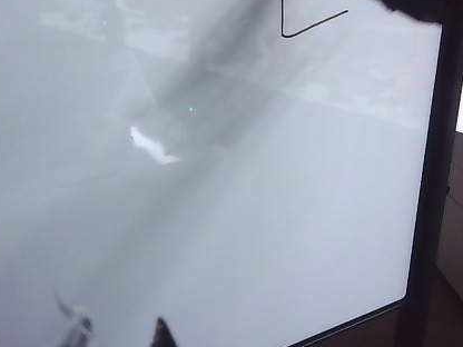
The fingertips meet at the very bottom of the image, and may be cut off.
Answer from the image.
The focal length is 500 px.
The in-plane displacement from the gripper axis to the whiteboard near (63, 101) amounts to 8.9 cm to the left and 11.1 cm down.
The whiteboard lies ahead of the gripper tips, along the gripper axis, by 34.2 cm.
